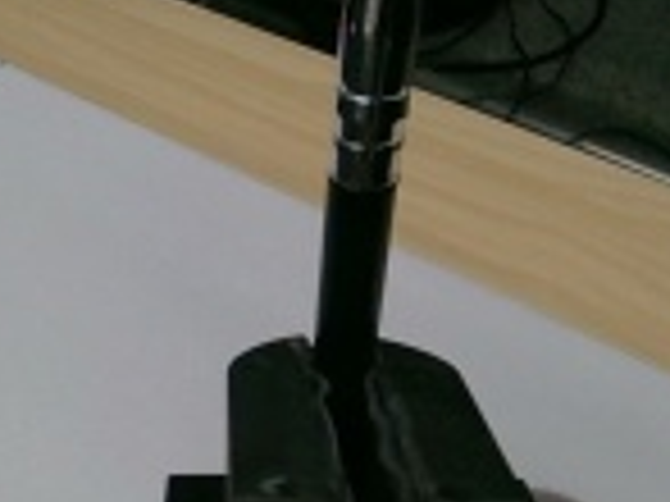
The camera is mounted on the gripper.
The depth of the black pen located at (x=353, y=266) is 0.098 m.
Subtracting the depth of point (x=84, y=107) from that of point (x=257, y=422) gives -0.333 m.
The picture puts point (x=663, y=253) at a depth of 0.381 m.
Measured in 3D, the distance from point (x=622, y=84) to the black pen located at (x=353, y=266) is 1.420 m.
